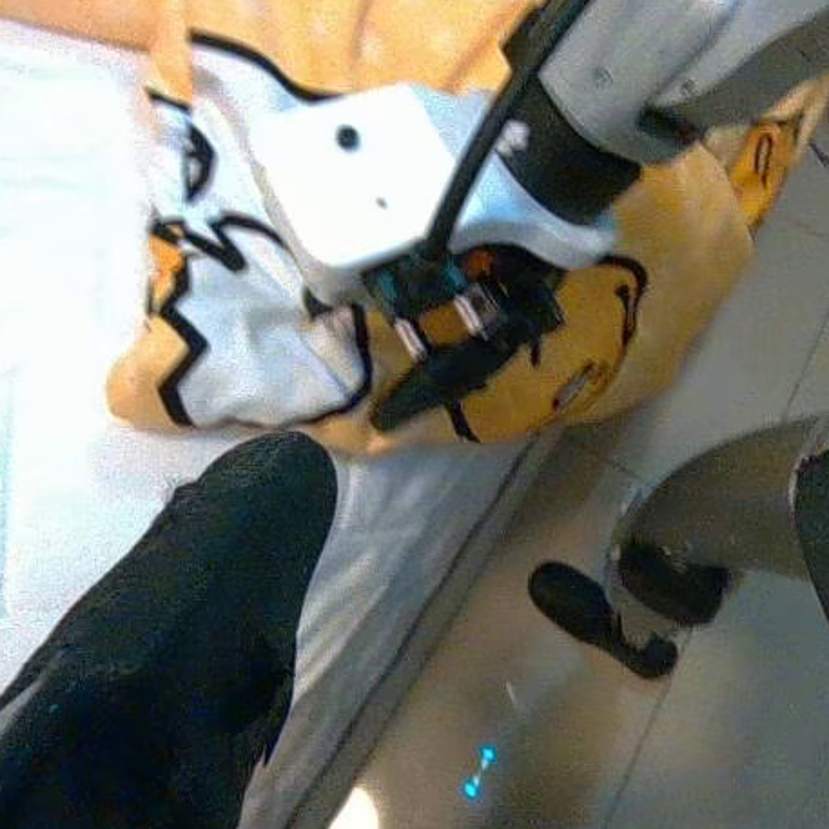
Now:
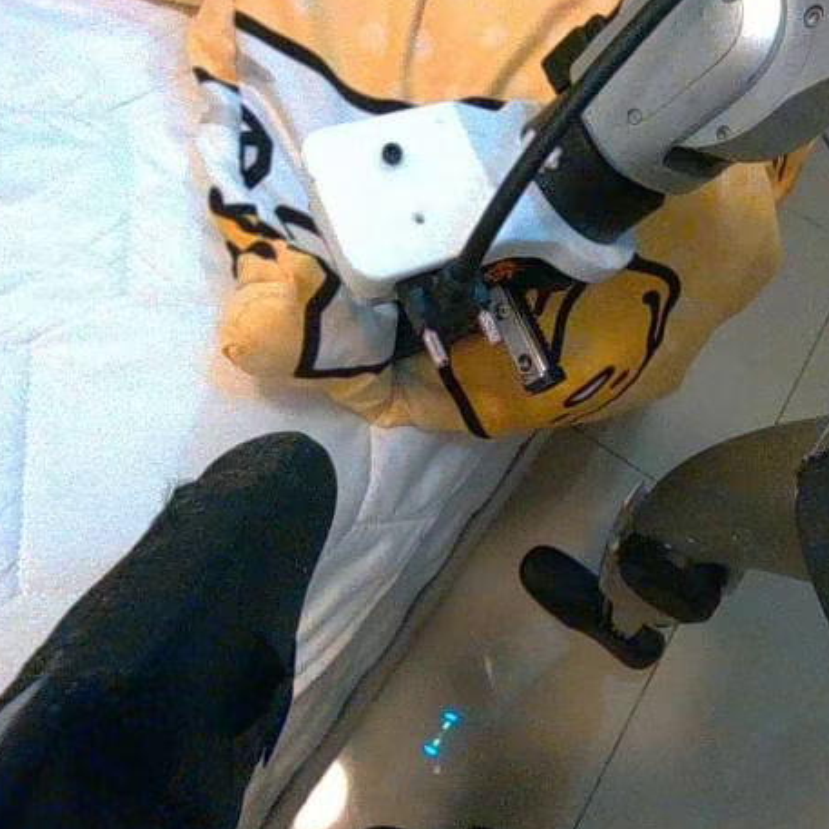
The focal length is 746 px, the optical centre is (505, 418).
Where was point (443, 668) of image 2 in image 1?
[457, 689]
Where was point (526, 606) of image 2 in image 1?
[538, 623]
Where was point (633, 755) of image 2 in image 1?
[654, 769]
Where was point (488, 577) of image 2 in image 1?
[498, 598]
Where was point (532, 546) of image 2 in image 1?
[539, 564]
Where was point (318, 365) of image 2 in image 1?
moved
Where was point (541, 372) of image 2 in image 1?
moved
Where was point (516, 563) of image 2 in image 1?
[524, 581]
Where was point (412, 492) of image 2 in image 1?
[395, 502]
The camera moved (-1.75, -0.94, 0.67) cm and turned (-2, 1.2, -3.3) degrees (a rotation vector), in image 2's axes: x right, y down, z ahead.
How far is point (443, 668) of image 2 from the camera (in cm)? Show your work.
In image 1: (457, 689)
Lens distortion: small
With the camera's turn undone = (457, 689) rotated by (2, -1.2, 3.3) degrees = (427, 657)
Parallax in x = 427 − 443 = -16 px
Pixels from centre = 427 − 505 = -78 px
Depth = (focal length × move right − pixels from centre × move ahead) ÷ parallax = (746 × (-1.75) − (-78) × 0.67) ÷ (-16) = (-1305.5 − (-52.26)) ÷ (-16) = -1253.24 ÷ (-16) = 78.3 cm
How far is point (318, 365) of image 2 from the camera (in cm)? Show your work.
In image 1: it moved, so can't triangulate
Estimated depth ≈ 24.9 cm
